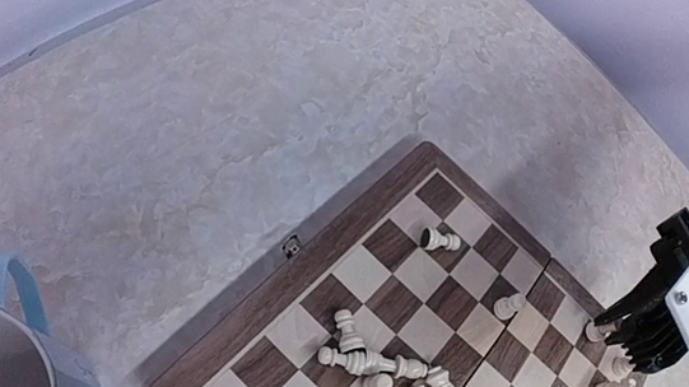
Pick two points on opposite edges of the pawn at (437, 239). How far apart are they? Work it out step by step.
Physical span ~ 3.0 cm
Endpoints: (420, 239), (460, 239)
Apparent span = 460 - 420 = 40 px
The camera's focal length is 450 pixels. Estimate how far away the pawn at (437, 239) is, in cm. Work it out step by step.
Distance = focal length * physical span / apparent span = 450 * 3.0 / 40 = 33.8 cm
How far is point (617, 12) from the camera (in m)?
0.57
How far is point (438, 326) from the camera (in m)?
0.30
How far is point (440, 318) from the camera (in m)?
0.30
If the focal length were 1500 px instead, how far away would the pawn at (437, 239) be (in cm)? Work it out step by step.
Distance = focal length * physical span / apparent span = 1500 * 3.0 / 40 = 112.5 cm
